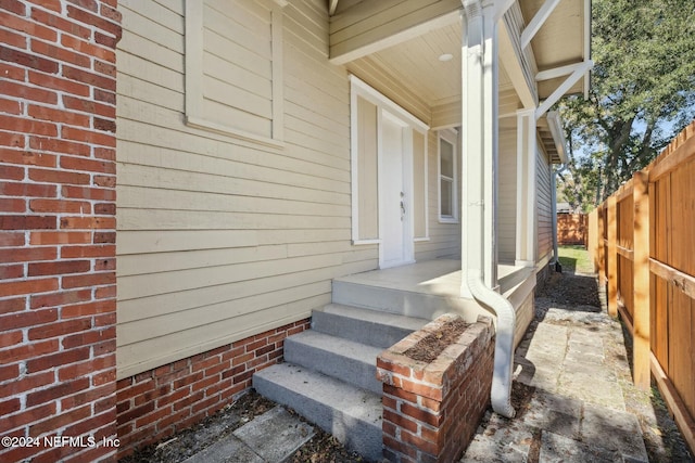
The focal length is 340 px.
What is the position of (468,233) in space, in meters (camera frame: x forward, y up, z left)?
(2.64, -0.02, -0.95)

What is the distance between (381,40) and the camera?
124 inches

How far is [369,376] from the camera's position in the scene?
2355 mm

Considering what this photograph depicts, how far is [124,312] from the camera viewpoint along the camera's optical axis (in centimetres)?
193

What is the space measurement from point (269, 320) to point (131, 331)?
1043 mm

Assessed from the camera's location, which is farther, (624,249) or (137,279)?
(624,249)

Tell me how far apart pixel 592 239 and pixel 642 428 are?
9284 mm

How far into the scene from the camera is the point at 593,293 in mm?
6238

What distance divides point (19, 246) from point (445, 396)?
189 centimetres

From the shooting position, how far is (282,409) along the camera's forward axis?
2400mm

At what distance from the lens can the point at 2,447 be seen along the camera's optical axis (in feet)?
3.83

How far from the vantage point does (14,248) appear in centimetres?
120

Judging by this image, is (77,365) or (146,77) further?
(146,77)

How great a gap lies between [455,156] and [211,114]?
5.35 m

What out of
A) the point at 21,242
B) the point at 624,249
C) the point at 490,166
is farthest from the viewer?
the point at 624,249

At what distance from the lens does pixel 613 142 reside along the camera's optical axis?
16.5 m

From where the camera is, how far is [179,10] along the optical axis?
220cm

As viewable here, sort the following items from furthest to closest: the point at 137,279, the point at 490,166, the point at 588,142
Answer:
1. the point at 588,142
2. the point at 490,166
3. the point at 137,279

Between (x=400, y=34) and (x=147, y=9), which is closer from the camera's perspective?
(x=147, y=9)

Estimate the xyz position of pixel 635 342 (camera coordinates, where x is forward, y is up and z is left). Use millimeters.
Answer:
(2703, -891, -2318)

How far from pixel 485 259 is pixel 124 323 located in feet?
8.12

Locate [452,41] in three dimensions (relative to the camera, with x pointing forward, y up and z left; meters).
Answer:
(3.78, 2.14, -1.18)

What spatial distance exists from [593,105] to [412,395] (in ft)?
64.2
